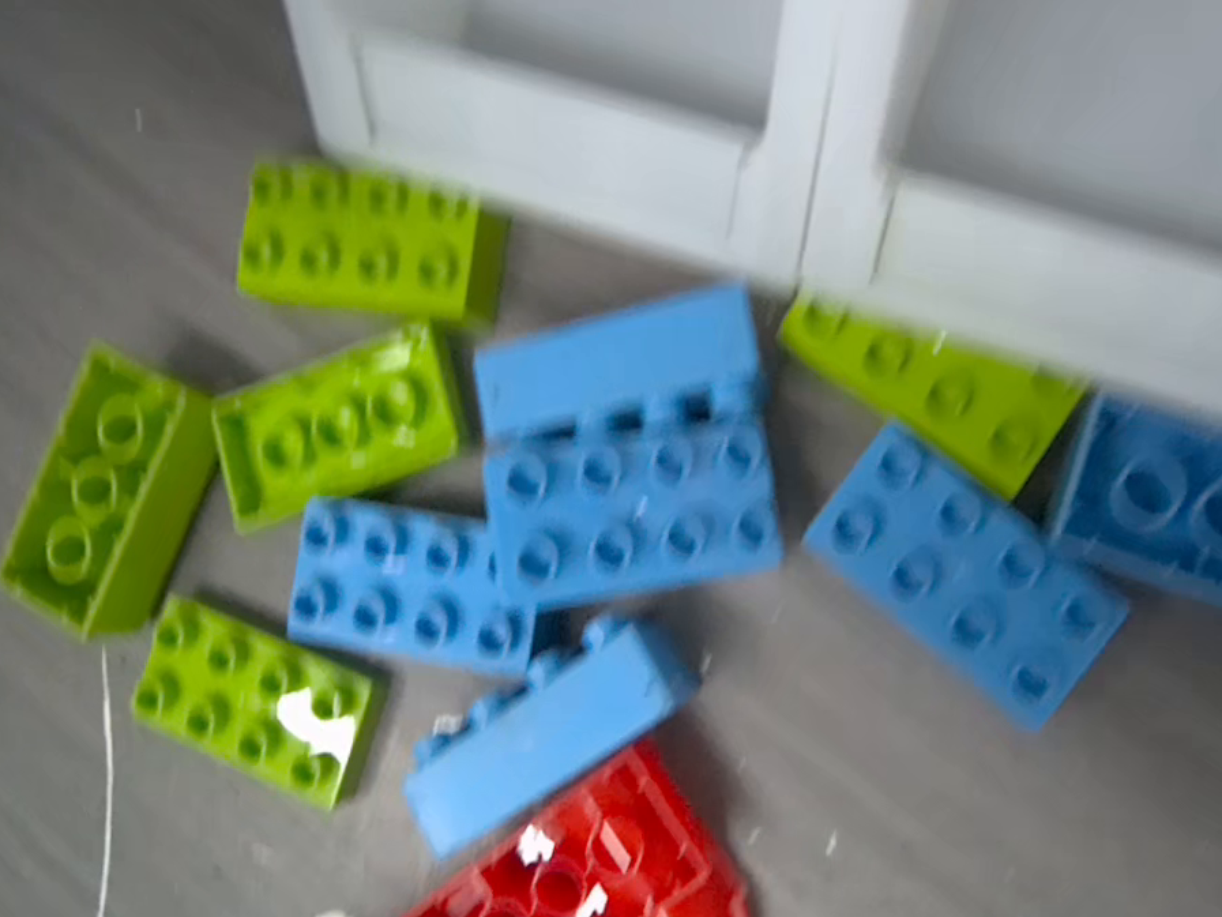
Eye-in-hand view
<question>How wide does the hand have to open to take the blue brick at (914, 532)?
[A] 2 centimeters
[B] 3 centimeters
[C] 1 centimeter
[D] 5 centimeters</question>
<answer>[B]</answer>
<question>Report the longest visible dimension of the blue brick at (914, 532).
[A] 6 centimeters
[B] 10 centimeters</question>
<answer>[A]</answer>
